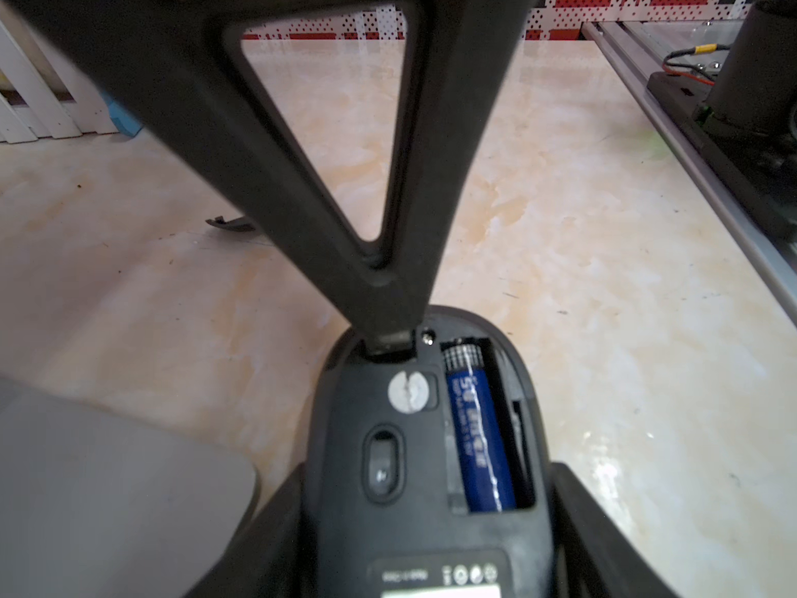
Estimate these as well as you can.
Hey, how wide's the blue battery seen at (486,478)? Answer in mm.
About 10 mm.
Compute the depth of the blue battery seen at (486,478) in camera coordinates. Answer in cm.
About 7.6 cm.
